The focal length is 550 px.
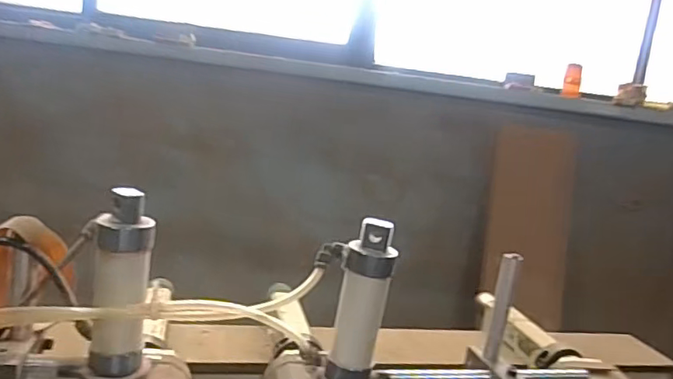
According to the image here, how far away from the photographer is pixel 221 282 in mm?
2080

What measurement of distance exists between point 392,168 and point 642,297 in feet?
3.510

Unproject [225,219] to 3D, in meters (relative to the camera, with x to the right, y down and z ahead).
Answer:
(-0.424, 0.114, 2.095)

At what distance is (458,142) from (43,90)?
1491 mm

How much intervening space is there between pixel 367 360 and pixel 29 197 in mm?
1892

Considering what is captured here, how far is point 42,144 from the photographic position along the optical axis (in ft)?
6.671

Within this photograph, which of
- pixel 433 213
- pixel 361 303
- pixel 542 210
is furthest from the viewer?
pixel 433 213

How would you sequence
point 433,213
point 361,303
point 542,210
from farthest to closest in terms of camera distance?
point 433,213
point 542,210
point 361,303

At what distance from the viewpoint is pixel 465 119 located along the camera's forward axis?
6.086 ft

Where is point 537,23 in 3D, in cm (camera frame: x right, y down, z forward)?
(72.4, -59.8, 197.3)

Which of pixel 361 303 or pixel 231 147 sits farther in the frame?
pixel 231 147

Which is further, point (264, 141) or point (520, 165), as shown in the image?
point (264, 141)

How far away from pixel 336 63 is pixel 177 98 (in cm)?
60.1

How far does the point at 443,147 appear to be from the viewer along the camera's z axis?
1.913m

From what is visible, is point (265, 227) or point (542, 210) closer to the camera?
point (542, 210)

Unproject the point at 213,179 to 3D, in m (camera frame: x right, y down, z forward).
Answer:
(-0.466, -0.037, 2.072)

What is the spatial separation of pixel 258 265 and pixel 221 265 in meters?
0.141

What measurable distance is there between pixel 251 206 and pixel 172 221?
1.002 ft

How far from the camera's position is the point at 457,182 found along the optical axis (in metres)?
1.909

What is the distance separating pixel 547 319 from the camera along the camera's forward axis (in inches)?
68.13

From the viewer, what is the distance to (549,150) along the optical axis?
1702 millimetres

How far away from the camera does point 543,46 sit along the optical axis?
1.953 meters

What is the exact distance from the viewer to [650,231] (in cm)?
201.4
